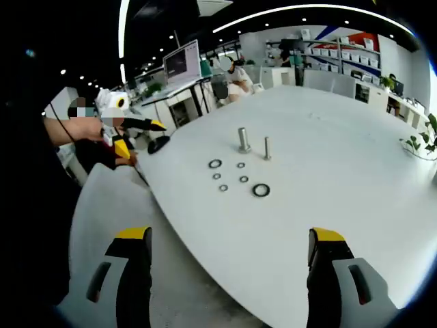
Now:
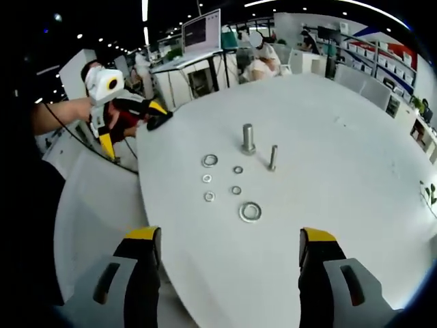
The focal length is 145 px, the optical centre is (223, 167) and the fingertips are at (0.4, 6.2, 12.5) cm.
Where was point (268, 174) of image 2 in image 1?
[266, 163]
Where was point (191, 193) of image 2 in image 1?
[206, 189]
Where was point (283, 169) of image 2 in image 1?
[278, 157]
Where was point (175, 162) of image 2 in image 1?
[183, 171]
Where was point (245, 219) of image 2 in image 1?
[257, 196]
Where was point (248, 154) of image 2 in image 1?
[245, 152]
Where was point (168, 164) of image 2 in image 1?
[177, 174]
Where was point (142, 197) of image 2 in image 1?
[157, 203]
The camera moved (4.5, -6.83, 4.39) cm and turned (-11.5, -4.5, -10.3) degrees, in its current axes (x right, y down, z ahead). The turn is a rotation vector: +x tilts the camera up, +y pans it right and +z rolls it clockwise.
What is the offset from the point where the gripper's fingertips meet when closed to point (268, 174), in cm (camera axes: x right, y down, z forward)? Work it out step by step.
Same point in image 1: (266, 163)
Lens distortion: small
Without the rotation = (266, 163) rotated by (11.5, 4.5, 10.3) degrees = (282, 142)
Disparity in y = 142 - 174 = -32 px
Pixels from centre = 142 - 167 = -25 px
Depth = (focal length * move down - pixels from centre * move ahead) / disparity = (145 * (-6.83) - (-25) * 4.39) / (-32) = (-990.35 - (-109.75)) / (-32) = -880.6 / (-32) = 27.5 cm
Right of the camera ~ 8.7 cm
Down from the camera ~ 1.4 cm
From the fingertips = (right, down, depth) - fingertips = (8.7, 1.4, 27.5) - (0.4, 6.2, 12.5) = (8.3, -4.8, 15.0) cm
Between the fingers? no
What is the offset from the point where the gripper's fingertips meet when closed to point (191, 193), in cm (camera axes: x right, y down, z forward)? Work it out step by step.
Same point in image 1: (206, 189)
Lens distortion: small
Without the rotation = (206, 189) rotated by (11.5, 4.5, 10.3) degrees = (217, 157)
Disparity in y = 157 - 193 = -36 px
Pixels from centre = 157 - 167 = -10 px
Depth = (focal length * move down - pixels from centre * move ahead) / disparity = (145 * (-6.83) - (-10) * 4.39) / (-36) = (-990.35 - (-43.9)) / (-36) = -946.45 / (-36) = 26.3 cm
Right of the camera ~ -6.0 cm
Down from the camera ~ 4.9 cm
From the fingertips = (right, down, depth) - fingertips = (-6.0, 4.9, 26.3) - (0.4, 6.2, 12.5) = (-6.4, -1.3, 13.8) cm
Between the fingers? no
